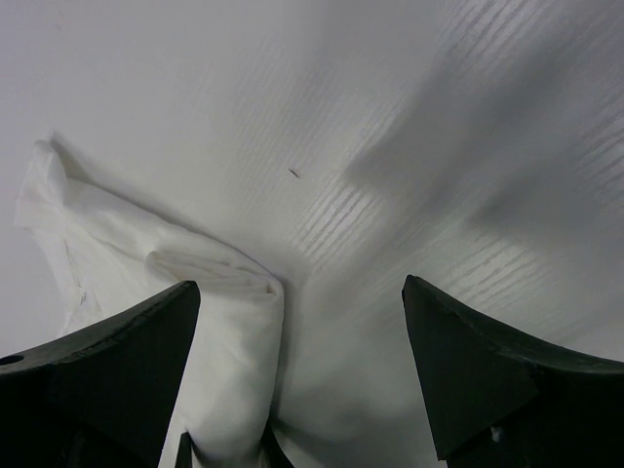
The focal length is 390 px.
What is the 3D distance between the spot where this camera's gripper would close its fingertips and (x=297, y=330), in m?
0.107

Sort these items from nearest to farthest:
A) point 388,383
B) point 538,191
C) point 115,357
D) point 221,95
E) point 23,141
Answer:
1. point 115,357
2. point 538,191
3. point 221,95
4. point 388,383
5. point 23,141

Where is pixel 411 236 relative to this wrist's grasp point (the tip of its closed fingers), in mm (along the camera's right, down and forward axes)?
(52, -19, 36)

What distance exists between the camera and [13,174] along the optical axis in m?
0.341

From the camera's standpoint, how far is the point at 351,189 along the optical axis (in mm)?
190

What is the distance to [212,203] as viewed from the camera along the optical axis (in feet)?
0.779

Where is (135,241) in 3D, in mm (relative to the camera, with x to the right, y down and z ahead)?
(-128, 3, 275)

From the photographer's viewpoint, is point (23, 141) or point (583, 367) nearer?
point (583, 367)

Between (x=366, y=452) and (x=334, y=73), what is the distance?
0.814ft

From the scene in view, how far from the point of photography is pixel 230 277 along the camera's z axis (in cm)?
24.1

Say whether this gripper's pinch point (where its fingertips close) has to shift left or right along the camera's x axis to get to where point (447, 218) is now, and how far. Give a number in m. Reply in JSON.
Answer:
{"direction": "right", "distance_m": 0.065}

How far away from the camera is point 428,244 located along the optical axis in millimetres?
183

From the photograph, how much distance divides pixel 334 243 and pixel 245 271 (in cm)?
6.7

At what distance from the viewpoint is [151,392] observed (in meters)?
0.106

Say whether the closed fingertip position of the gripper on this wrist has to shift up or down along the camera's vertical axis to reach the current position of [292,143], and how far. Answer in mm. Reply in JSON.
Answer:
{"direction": "up", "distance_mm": 66}

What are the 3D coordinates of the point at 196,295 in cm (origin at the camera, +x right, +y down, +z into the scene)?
(-4.5, 2.3, 14.8)

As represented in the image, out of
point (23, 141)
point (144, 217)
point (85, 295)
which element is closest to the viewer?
point (144, 217)

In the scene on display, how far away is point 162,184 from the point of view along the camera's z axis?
0.252m

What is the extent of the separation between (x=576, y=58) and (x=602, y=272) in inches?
3.27

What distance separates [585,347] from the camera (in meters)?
0.170

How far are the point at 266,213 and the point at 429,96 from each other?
107 millimetres

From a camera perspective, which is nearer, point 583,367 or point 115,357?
point 583,367

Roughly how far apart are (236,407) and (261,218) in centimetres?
13.3

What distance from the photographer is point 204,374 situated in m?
0.259

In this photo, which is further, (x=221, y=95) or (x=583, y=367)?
(x=221, y=95)

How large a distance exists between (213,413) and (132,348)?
7.82 inches

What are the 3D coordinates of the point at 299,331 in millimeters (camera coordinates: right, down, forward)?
(-9, 60, 248)
